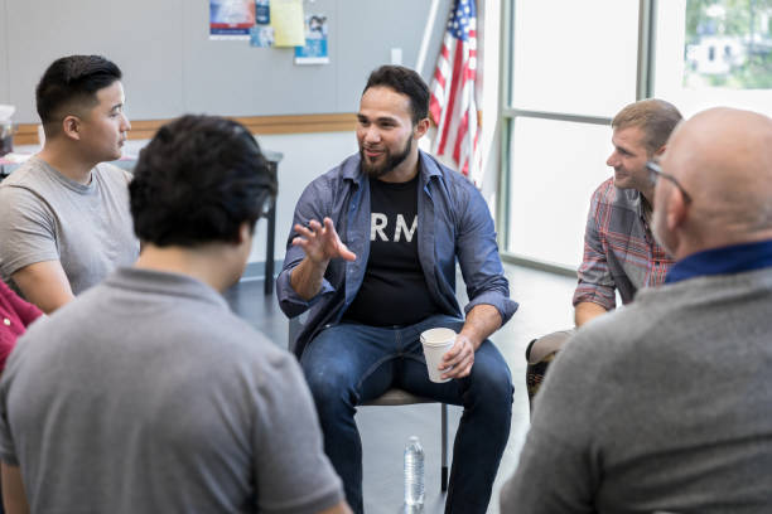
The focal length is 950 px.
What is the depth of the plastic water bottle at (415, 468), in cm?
307.0
